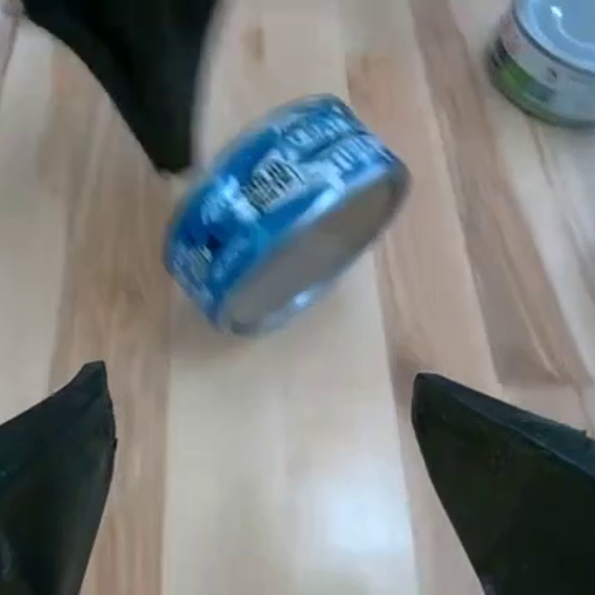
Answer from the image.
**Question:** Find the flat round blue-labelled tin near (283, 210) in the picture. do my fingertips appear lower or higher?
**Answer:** lower

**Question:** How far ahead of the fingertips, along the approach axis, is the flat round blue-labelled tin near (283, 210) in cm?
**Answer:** ~5.4 centimeters

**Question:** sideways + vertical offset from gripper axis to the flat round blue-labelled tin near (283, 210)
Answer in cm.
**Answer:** right by 0.7 centimeters, up by 2.6 centimeters

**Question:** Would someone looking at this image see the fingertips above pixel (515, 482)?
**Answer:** yes

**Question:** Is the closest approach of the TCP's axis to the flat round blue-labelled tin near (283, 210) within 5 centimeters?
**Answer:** yes

